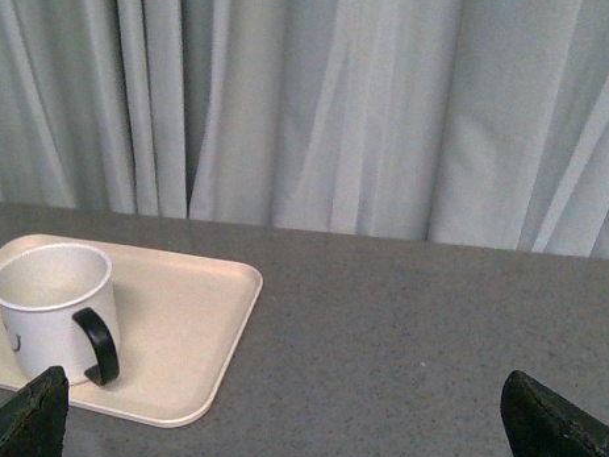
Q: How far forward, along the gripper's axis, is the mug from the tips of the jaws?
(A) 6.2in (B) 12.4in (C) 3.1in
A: B
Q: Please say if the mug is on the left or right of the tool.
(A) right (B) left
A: B
